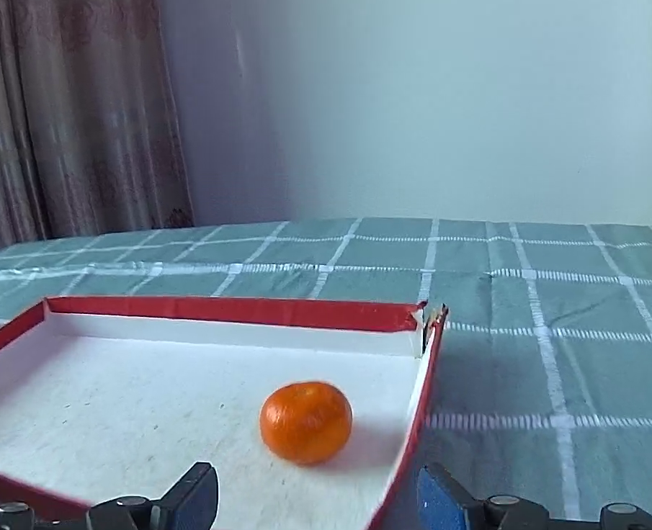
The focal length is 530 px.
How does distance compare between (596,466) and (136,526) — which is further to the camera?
(596,466)

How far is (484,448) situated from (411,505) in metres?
0.053

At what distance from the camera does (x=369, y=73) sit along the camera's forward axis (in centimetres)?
111.2

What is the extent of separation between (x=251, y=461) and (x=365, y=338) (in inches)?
4.56

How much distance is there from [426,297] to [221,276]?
198 mm

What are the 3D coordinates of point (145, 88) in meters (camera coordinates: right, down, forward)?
(-0.464, -0.475, 1.317)

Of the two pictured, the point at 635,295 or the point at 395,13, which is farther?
the point at 395,13

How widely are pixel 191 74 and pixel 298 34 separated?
32.2 cm

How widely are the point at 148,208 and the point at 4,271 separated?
30.21 inches

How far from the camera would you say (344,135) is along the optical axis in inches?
46.62

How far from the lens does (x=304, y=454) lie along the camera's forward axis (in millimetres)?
243

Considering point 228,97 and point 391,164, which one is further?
point 228,97

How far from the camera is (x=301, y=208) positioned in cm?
129.6

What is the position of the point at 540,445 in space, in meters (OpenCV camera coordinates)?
(0.108, 0.087, 0.245)

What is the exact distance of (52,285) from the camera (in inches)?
21.42

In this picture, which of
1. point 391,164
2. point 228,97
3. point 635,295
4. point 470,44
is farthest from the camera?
point 228,97

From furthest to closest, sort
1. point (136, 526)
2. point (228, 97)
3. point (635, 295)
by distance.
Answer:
point (228, 97)
point (635, 295)
point (136, 526)

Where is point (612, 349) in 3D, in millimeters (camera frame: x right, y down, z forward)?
(192, 51, 324)

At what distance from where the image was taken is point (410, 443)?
0.212 m

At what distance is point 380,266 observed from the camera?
497 mm

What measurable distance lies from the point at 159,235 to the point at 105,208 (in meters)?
0.672

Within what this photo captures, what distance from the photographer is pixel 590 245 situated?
51.7cm

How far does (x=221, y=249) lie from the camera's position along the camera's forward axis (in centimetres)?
59.4
